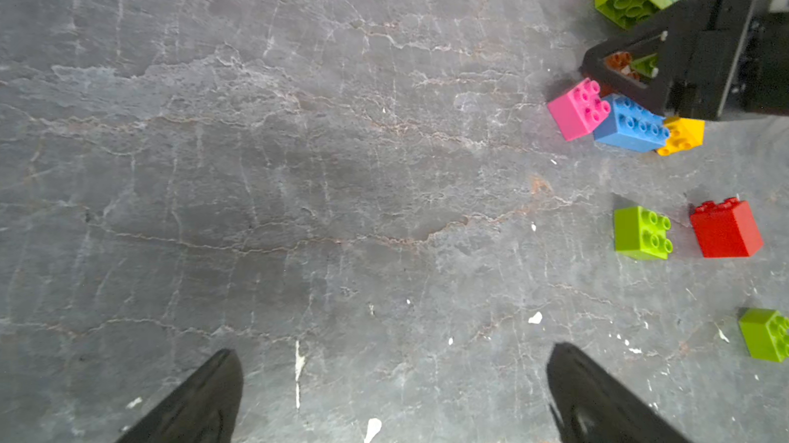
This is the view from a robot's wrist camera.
Which direction, right or left in the image, do you nudge the pink square brick located at (579, 109) to move it farther from the lime brick located at (762, 323)? Answer: left
If x-coordinates increased from the right edge toward the left edge, would the pink square brick located at (579, 109) have a higher x-coordinate than the lime brick located at (762, 323)? Answer: yes
